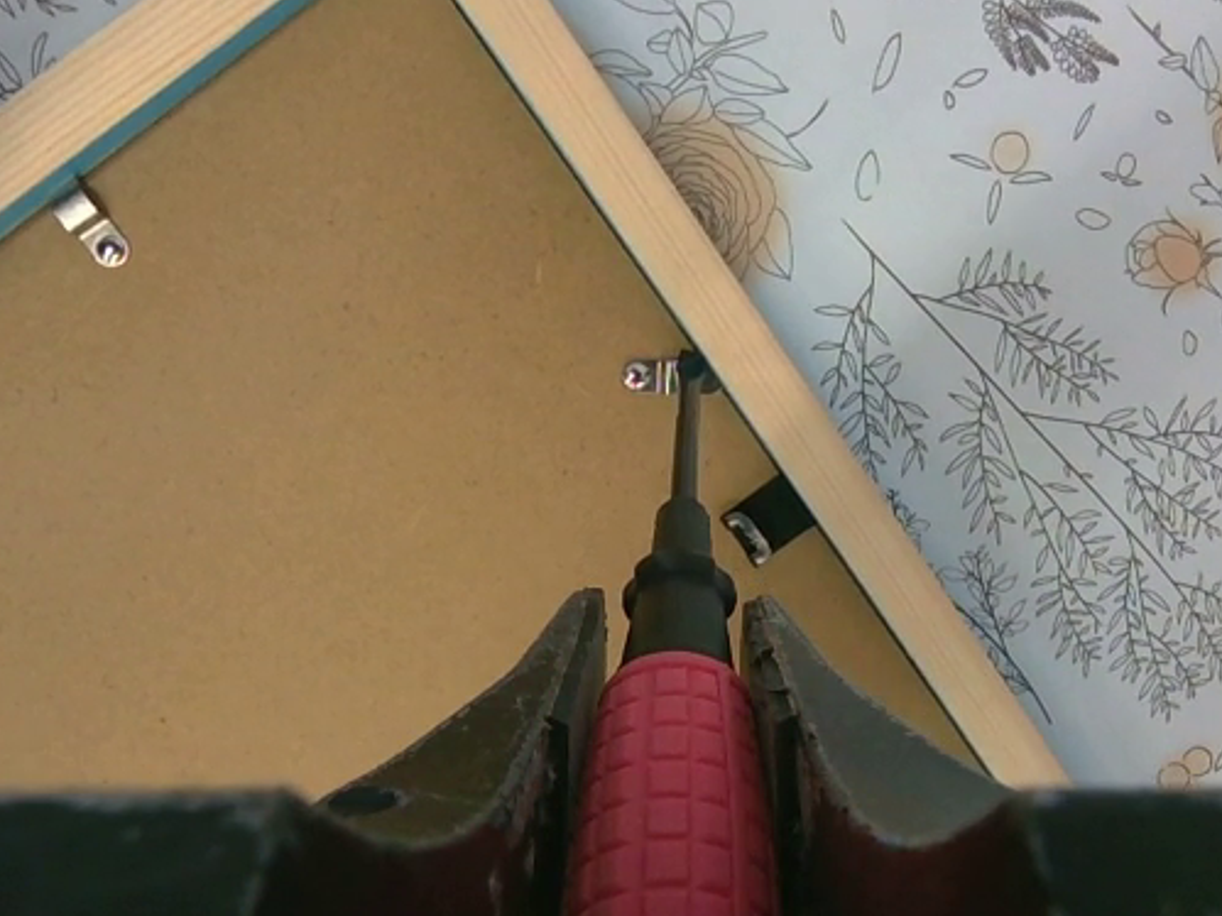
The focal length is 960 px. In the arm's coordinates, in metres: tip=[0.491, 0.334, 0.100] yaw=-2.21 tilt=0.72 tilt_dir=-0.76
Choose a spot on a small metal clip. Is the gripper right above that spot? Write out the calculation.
Small metal clip: at (79, 211)
Spot straight below the gripper: (672, 616)
Gap right in the image ≈ -0.116 m
Gap up in the image ≈ 0.070 m
Image right, in the arm's axes = (cos(yaw), sin(yaw)) = (cos(-2.21), sin(-2.21)) = (-0.597, -0.803)
Image up, in the arm's axes = (-sin(yaw), cos(yaw)) = (0.803, -0.597)
Move = gap right · image right + gap up · image up = -0.116 · (-0.597, -0.803) + 0.070 · (0.803, -0.597) = (0.125, 0.051) m
Goal = tip + move = (0.491, 0.334) + (0.125, 0.051) = (0.616, 0.385) m
Length of the move = √(0.125² + 0.051²) = 0.135 m
Lined up (within 0.02 m)? 0.135 ≥ 0.02, so no
